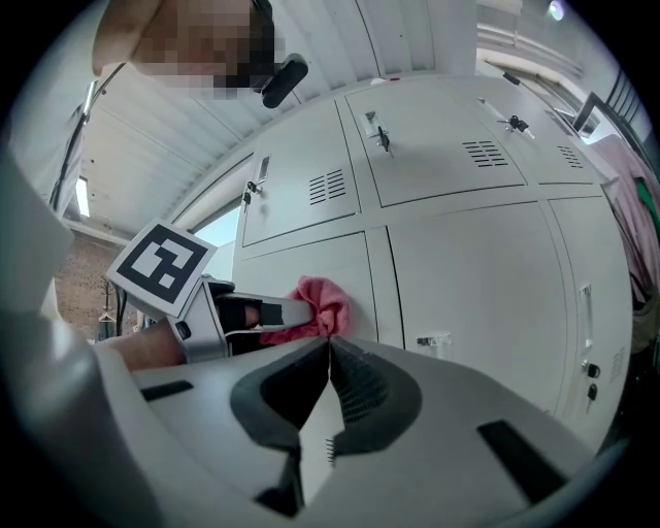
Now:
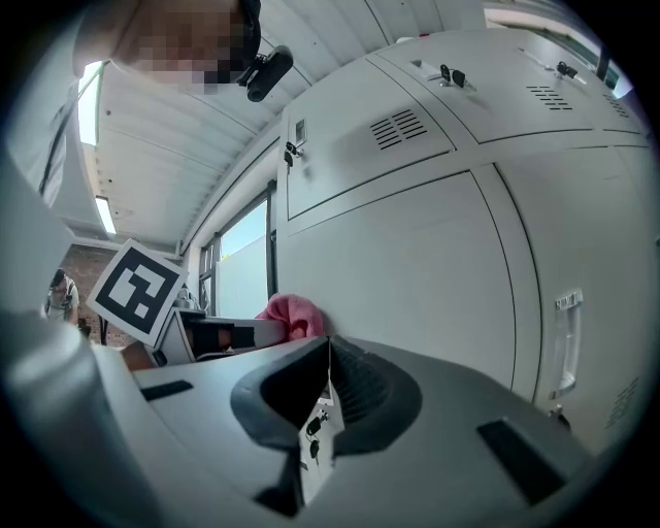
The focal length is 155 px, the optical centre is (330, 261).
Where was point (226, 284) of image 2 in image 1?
hidden
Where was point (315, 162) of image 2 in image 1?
[269, 202]
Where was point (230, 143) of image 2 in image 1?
[214, 145]
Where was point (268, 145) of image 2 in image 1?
[250, 154]
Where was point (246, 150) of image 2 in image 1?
[229, 153]
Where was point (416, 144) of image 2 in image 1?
[334, 204]
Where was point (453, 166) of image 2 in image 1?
[353, 227]
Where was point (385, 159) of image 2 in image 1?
[311, 213]
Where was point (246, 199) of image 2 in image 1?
[222, 202]
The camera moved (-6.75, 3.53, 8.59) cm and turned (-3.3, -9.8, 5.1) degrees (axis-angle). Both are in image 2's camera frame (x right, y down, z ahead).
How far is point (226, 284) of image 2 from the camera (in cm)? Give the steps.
Same point in image 1: hidden, so can't triangulate
Estimated depth ≈ 199.0 cm
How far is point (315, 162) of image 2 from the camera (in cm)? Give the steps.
Same point in image 1: (269, 202)
Lens distortion: too large to triangulate
Estimated depth ≈ 24.3 cm
